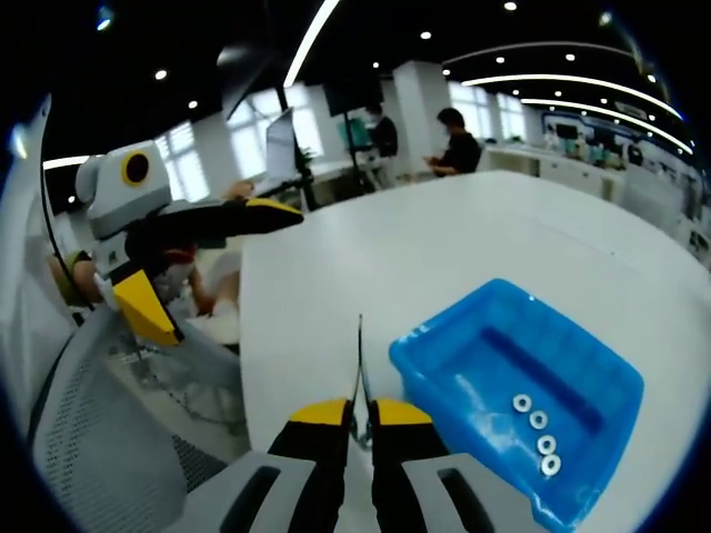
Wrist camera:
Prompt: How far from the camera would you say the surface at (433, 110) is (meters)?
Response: 2.707 m.

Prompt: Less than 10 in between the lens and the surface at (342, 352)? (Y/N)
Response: Y.

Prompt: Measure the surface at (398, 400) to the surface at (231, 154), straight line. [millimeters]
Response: 4018 mm.

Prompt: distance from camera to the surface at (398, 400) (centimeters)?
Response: 16.4 cm.

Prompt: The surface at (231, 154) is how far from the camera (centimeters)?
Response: 290.8 cm.

